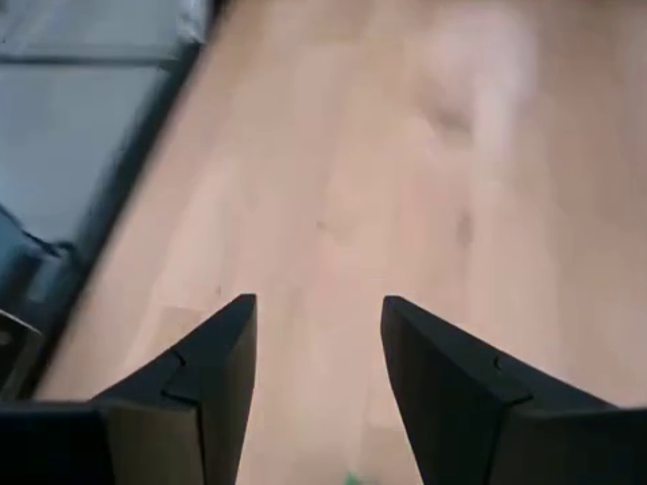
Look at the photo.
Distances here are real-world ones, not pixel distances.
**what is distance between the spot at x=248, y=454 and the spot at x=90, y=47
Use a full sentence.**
Measured in 3D, the distance from the spot at x=248, y=454 to the spot at x=90, y=47 is 42.3 centimeters.

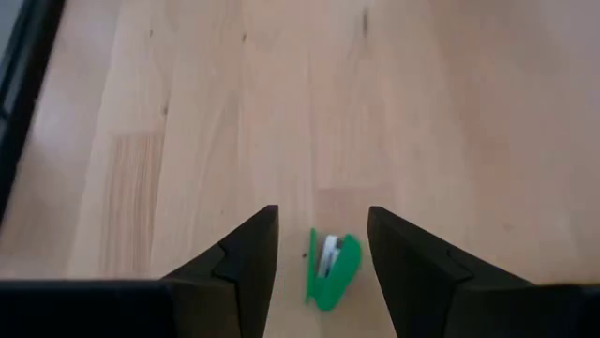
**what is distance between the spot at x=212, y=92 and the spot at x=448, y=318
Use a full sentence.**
Measured in 3D, the distance from the spot at x=212, y=92 to the spot at x=448, y=318 is 19.1 centimeters.

